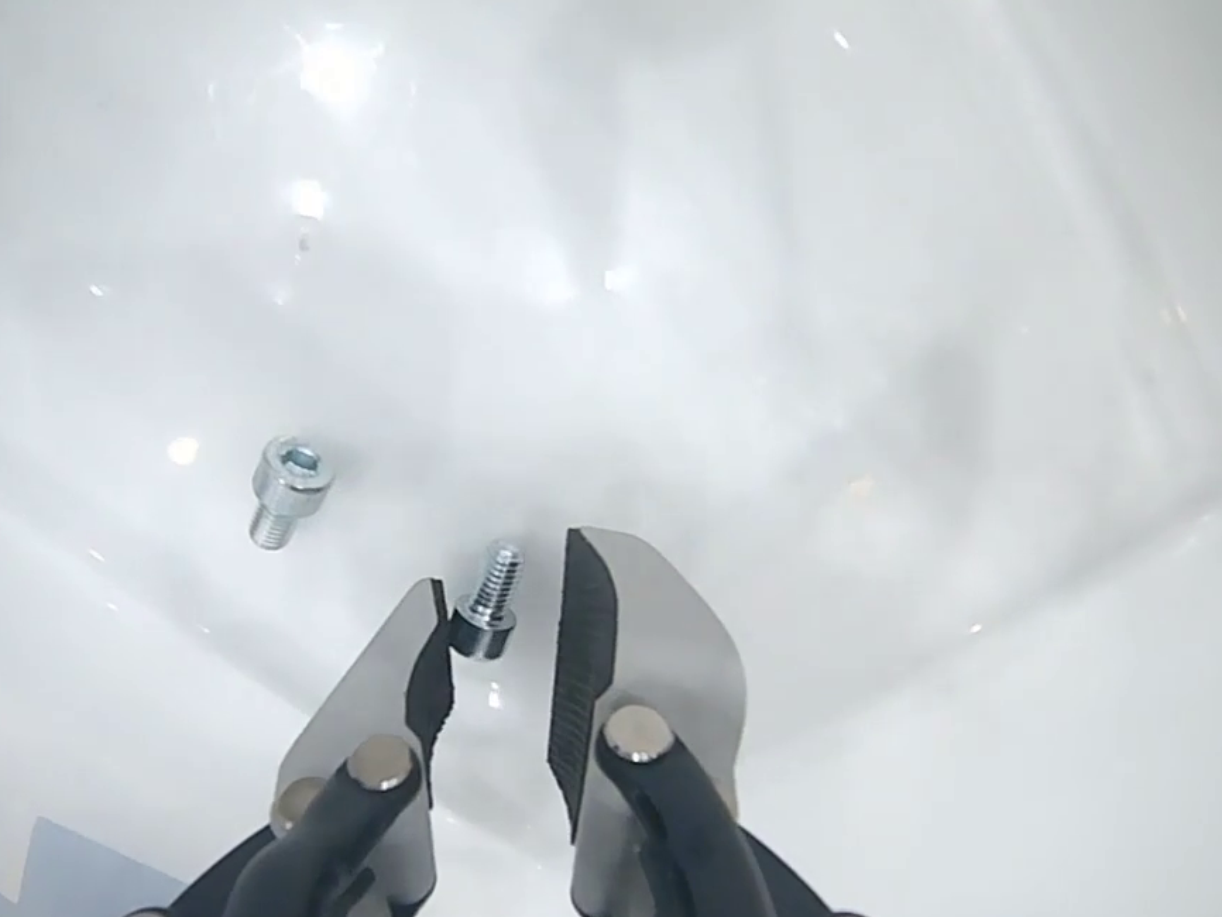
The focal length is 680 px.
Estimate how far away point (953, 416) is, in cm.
11.8
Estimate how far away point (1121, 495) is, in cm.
12.2
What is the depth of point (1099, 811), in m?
0.172
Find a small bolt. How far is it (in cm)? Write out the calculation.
Location: (295, 477)
Edge pixels: (253, 479), (315, 510)
Apparent span = sqrt((315 - 253)**2 + (510 - 479)**2) = 69 px
Actual span ~ 1.3 cm
Distance from the camera = focal length * actual span / apparent span = 680 * 1.3 / 69 = 12.8 cm
